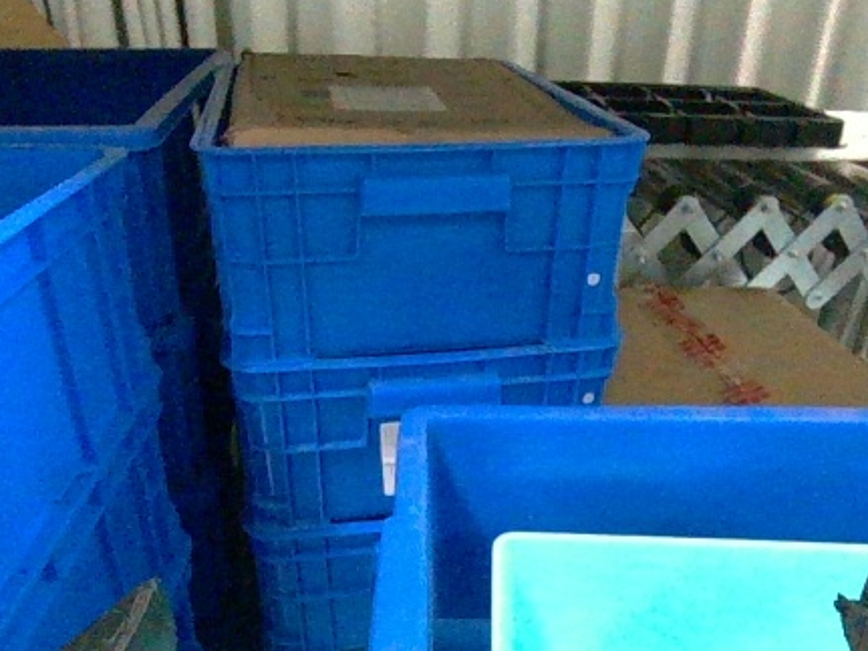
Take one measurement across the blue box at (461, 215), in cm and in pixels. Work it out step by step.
True size ≈ 29.6 cm
Edge pixels: (213, 219), (624, 213)
Size in the image = √((624 − 213)² + (219 − 213)²) = 411 px
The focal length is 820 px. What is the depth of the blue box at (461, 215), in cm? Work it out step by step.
Depth = focal length × true size / size in the image = 820 × 29.6 / 411 = 59.1 cm
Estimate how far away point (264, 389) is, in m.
0.610
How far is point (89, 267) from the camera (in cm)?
47.6
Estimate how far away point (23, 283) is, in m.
0.393
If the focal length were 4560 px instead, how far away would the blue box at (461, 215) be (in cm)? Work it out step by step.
Depth = focal length × true size / size in the image = 4560 × 29.6 / 411 = 328.4 cm
